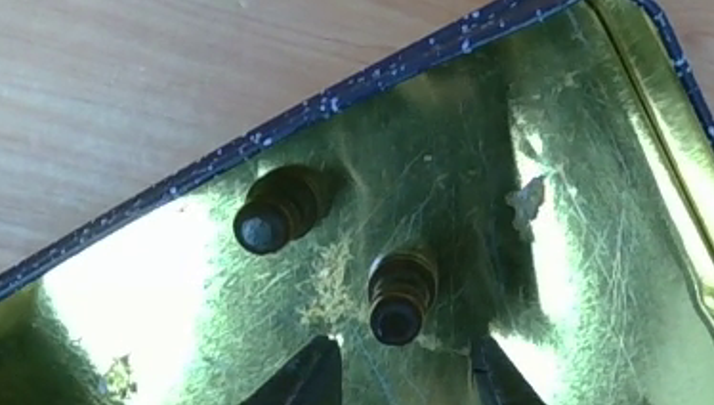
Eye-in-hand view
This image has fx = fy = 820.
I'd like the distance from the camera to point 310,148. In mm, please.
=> The camera is 181 mm from point 310,148.
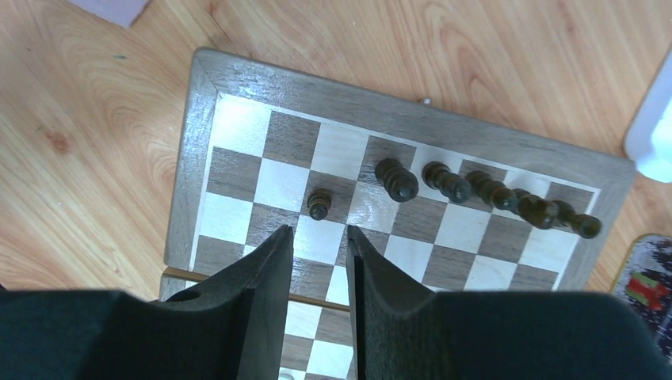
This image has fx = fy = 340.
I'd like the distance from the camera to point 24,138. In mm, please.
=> The camera is 233 mm from point 24,138.
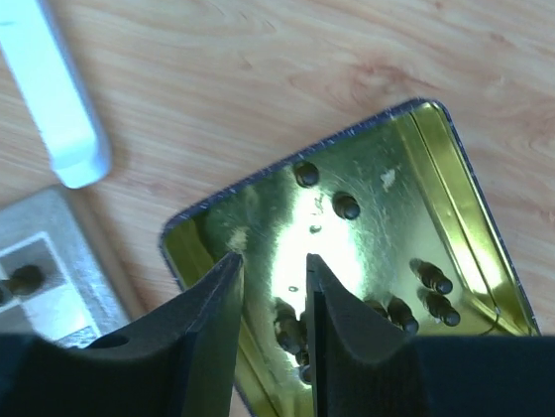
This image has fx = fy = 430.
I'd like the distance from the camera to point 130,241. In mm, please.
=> The camera is 281 mm from point 130,241.
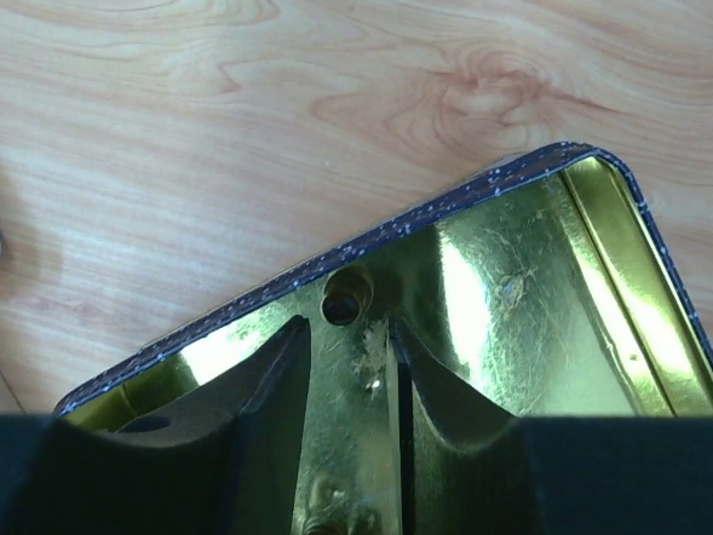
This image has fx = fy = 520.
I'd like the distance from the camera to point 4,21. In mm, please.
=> The camera is 175 mm from point 4,21.
